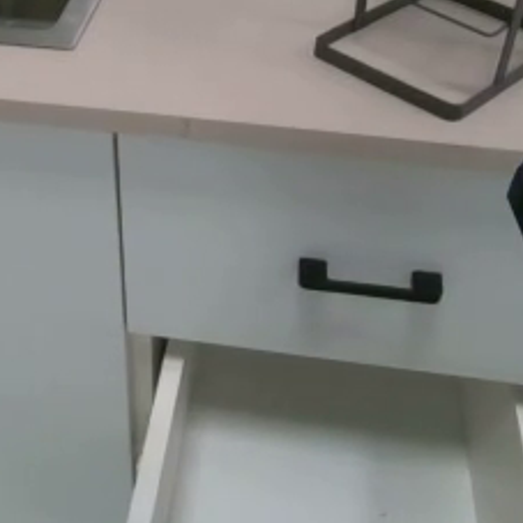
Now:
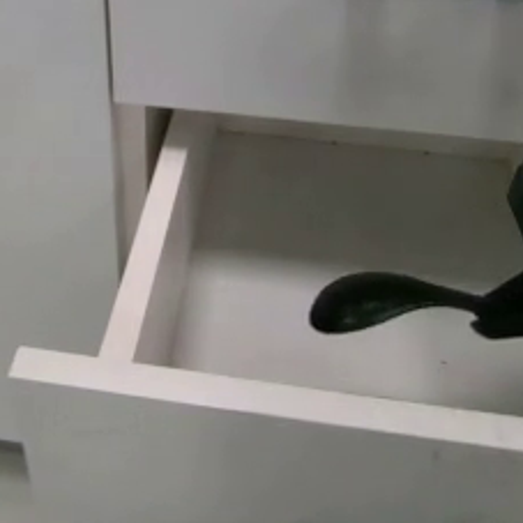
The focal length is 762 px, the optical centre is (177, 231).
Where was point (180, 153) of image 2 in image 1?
[179, 361]
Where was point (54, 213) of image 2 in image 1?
[79, 396]
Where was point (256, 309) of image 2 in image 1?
[237, 463]
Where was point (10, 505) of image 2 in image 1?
out of view
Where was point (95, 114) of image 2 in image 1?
[113, 339]
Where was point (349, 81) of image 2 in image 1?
[303, 331]
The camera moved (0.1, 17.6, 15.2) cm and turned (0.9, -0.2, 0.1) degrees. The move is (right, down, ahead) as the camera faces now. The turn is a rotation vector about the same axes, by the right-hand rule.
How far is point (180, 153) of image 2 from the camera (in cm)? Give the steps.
Match in image 1: (179, 361)
Lens distortion: small
Without the rotation = (179, 361) rotated by (-0.9, 0.2, -0.1) degrees = (182, 373)
Shift in y = 373 - 153 = 220 px
Pixels from centre = 373 - 231 = 142 px
Depth = (focal length * move down - pixels from centre * move ahead) / shift = (762 * 17.6 - 142 * 15.2) / 220 = (13411.2 - 2158.4) / 220 = 11252.8 / 220 = 51.1 cm
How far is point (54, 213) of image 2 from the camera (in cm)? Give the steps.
Match in image 1: (79, 396)
Lens distortion: small
Without the rotation = (79, 396) rotated by (-0.9, 0.2, -0.1) degrees = (82, 409)
Shift in y = 409 - 213 = 196 px
Pixels from centre = 409 - 231 = 178 px
Depth = (focal length * move down - pixels from centre * move ahead) / shift = (762 * 17.6 - 178 * 15.2) / 196 = (13411.2 - 2705.6) / 196 = 10705.6 / 196 = 54.6 cm
